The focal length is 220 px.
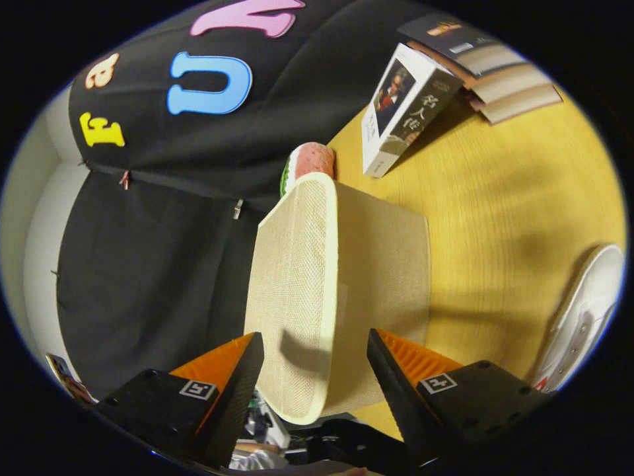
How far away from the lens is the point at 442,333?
0.206 m

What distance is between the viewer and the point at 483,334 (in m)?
0.157

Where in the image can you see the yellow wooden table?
[501,198]

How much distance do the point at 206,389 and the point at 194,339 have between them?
1.014 metres

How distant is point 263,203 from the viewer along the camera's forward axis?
1.048 meters

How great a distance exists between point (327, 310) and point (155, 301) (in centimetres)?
102.9

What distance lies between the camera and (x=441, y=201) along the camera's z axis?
0.256 meters

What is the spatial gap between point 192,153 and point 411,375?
1.021 meters

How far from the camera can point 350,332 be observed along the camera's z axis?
6.12 inches

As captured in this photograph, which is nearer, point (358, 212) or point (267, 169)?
point (358, 212)

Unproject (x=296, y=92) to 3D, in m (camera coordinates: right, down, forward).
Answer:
(-0.060, -0.511, 0.515)

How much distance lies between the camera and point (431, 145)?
0.276m

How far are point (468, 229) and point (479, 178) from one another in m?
0.075

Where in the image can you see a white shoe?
[586, 318]

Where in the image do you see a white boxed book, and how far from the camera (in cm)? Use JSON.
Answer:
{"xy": [405, 109], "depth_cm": 20.3}

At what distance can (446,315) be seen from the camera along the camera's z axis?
8.28 inches

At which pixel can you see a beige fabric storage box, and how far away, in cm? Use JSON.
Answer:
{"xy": [383, 277], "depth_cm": 19.2}

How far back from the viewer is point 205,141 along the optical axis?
0.701 metres

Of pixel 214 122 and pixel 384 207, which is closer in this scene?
pixel 384 207

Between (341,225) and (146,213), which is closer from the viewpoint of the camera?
(341,225)

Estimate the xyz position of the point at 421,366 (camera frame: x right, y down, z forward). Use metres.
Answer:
(0.055, 0.076, 0.085)
